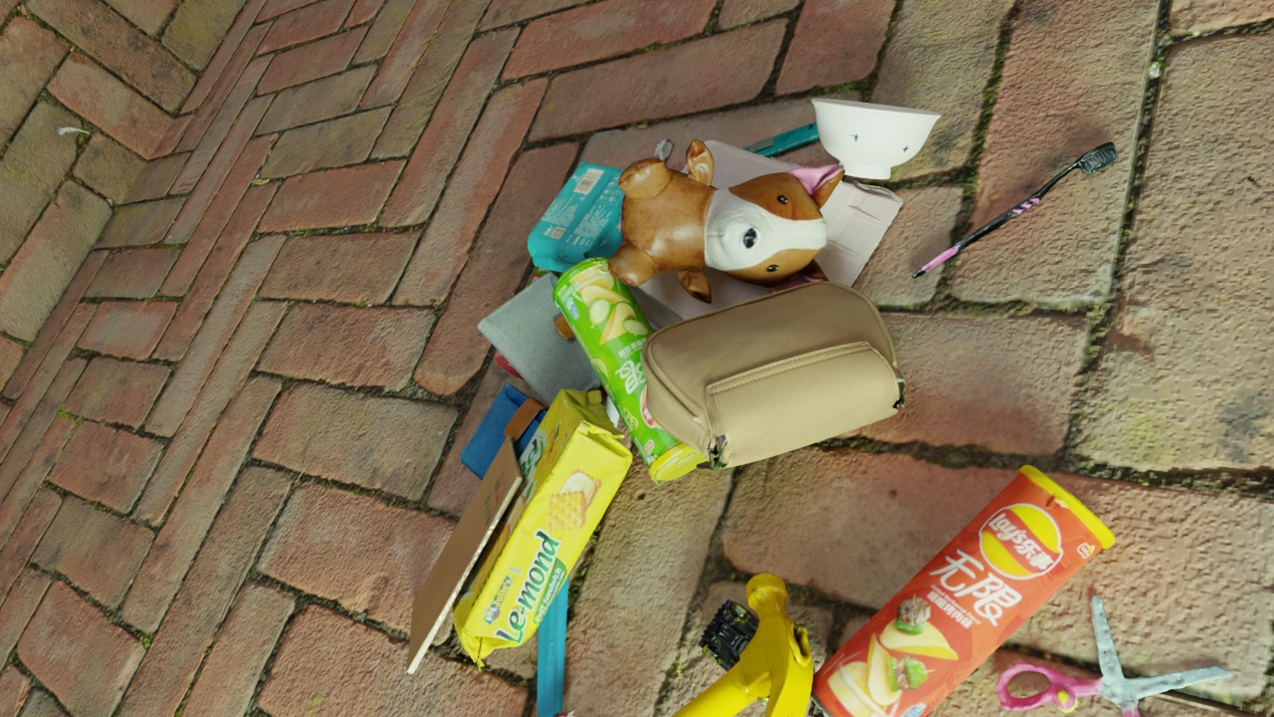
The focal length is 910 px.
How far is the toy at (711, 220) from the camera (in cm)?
81.0
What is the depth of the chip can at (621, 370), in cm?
84.6
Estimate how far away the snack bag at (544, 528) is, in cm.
83.4
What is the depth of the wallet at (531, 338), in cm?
94.5
